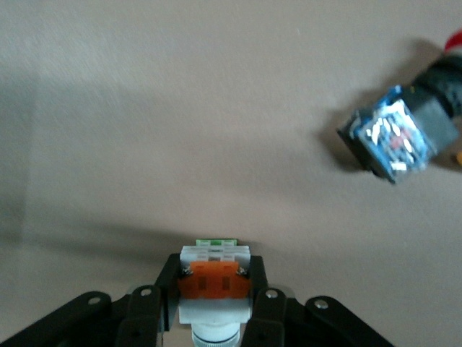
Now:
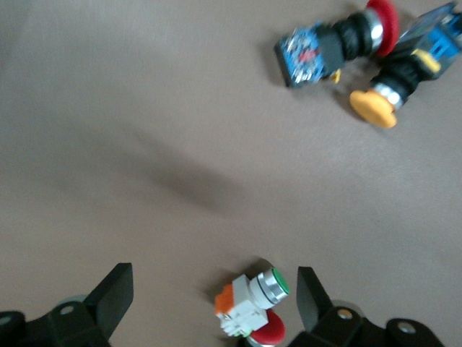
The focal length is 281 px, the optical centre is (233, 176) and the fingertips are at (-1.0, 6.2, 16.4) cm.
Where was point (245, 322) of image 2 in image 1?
out of view
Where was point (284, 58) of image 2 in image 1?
[371, 152]
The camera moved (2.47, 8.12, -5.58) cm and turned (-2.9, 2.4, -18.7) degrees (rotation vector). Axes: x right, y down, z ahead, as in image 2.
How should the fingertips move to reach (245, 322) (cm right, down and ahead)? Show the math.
In image 1: out of view, so can't triangulate
Estimated depth: about 22.9 cm
Right of the camera = (x - centre x) * depth / focal length = (245 - 233) * 22.9 / 281 = 1.0 cm
Down from the camera = (y - centre y) * depth / focal length = (322 - 176) * 22.9 / 281 = 11.9 cm
From the fingertips = (right, down, depth) - fingertips = (1.0, 11.9, 22.9) - (-1.0, 6.2, 16.4) = (2.0, 5.7, 6.5) cm
Is that point where the fingertips would close? no
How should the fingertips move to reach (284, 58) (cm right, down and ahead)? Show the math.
In image 1: (371, 152)
Lens distortion: small
Without the rotation = (371, 152) rotated by (2.9, -2.4, 18.7) degrees = (360, 181)
Shift in y = 181 - 58 = 123 px
Pixels from centre = 181 - 176 = 5 px
Depth = (focal length * move down - pixels from centre * move ahead) / shift = (281 * 8.12 - 5 * (-5.58)) / 123 = (2281.72 - (-27.9)) / 123 = 2309.62 / 123 = 18.8 cm
Right of the camera = (x - centre x) * depth / focal length = (284 - 233) * 18.8 / 281 = 3.4 cm
Down from the camera = (y - centre y) * depth / focal length = (58 - 176) * 18.8 / 281 = -7.9 cm
From the fingertips = (right, down, depth) - fingertips = (3.4, -7.9, 18.8) - (-1.0, 6.2, 16.4) = (4.4, -14.1, 2.4) cm
Is that point where the fingertips would close? no
